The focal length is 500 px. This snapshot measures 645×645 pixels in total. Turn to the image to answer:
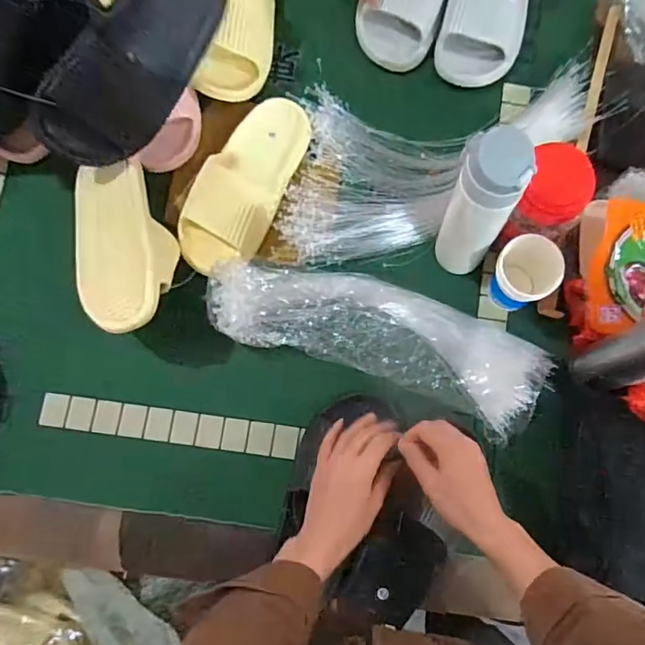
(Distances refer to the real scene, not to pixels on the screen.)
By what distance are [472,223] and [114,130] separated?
1.417ft

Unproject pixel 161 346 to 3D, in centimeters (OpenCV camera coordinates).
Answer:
(-19.5, 3.5, 66.5)

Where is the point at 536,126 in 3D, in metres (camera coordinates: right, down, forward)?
(0.289, -0.258, 0.665)

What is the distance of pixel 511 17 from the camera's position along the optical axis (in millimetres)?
695

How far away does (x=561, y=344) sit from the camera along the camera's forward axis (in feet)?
2.055

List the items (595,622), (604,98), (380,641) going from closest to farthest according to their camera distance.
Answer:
(595,622) → (380,641) → (604,98)

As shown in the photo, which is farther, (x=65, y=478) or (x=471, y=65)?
(x=471, y=65)

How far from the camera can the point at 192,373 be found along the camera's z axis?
655mm

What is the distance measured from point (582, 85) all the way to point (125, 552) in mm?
854

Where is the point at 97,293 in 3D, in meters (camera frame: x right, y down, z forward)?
(-0.245, -0.027, 0.612)

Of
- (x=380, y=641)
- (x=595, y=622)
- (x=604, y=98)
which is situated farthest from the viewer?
(x=604, y=98)

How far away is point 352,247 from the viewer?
2.188 feet

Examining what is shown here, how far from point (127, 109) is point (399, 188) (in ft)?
1.099

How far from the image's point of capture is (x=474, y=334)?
2.044 feet

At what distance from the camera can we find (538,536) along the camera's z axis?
1.751ft

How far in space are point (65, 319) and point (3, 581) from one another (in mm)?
503

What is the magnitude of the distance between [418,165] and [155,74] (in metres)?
0.327

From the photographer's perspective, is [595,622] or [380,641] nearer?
[595,622]

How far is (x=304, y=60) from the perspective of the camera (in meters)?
0.751

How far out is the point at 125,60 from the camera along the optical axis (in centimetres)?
61.8

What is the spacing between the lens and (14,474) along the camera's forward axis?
63.3 centimetres

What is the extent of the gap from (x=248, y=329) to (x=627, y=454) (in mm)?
463

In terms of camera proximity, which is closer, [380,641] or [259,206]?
[380,641]
